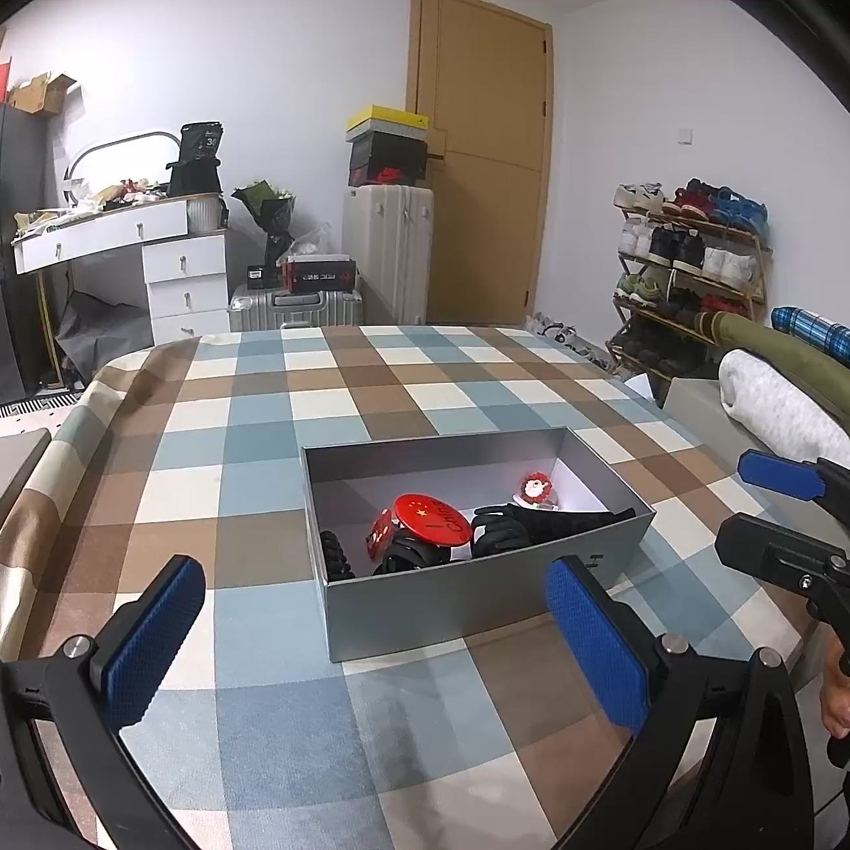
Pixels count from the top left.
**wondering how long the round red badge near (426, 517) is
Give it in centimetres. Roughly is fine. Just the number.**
4

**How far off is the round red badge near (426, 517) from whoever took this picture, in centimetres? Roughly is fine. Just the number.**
20

